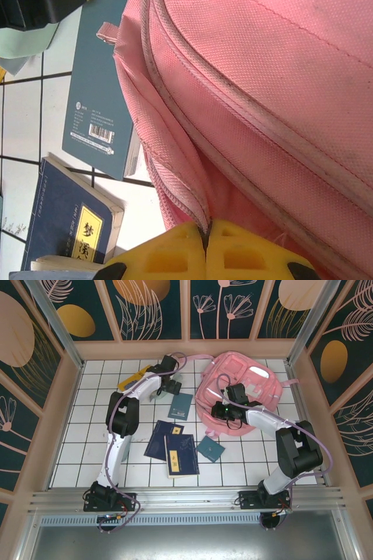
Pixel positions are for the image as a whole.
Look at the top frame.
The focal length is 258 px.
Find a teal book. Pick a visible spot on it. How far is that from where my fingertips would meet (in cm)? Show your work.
Where the fingertips would meet: at (205, 235), depth ~ 9.3 cm
Teal book: at (100, 79), depth ~ 22.0 cm
Ahead = object depth - fingertip depth = 22.0 - 9.3 = 12.7 cm
Right of the fingertips ~ -8.8 cm
Down from the fingertips ~ -8.7 cm
Straight-line distance = sqrt(ahead**2 + right**2 + down**2) = sqrt(12.7**2 + (-8.8)**2 + (-8.7)**2) = 17.7 cm
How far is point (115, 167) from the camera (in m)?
0.210
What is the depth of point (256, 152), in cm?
11.9
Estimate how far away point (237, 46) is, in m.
0.116
